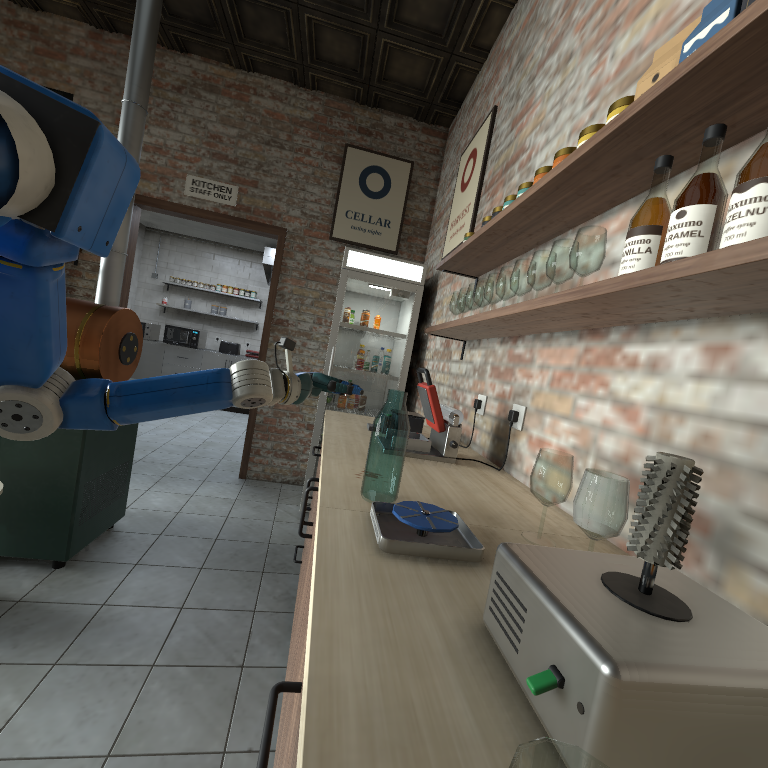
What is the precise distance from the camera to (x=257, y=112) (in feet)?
10.012

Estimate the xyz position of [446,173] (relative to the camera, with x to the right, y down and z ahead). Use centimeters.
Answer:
(51.1, -172.0, 308.2)

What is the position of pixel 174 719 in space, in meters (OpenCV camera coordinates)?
(-0.649, 1.039, 1.168)

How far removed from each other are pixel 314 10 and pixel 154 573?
3.374 metres

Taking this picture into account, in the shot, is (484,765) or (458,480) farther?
(458,480)

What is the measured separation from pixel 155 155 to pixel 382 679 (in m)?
3.792

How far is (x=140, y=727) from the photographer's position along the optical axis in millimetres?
1127

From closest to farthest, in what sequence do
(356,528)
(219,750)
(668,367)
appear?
(356,528) → (668,367) → (219,750)

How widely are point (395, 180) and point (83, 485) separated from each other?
3049mm

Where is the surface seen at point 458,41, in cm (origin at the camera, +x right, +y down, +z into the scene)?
(47.4, -217.9, 240.0)

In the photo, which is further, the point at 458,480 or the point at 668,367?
the point at 458,480

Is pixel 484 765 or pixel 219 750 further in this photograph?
pixel 219 750

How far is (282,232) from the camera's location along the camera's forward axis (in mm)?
3140

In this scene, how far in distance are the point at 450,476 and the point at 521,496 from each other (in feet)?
0.673

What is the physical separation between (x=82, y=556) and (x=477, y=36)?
3.691 meters

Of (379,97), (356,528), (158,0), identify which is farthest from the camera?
(379,97)

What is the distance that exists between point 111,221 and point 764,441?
998 millimetres

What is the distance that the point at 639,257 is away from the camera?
716mm

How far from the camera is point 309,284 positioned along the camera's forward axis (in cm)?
321.6

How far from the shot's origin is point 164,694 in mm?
1241

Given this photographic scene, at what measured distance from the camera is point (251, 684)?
4.376 feet

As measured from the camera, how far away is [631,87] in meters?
1.033

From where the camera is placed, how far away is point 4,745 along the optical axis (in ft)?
3.347
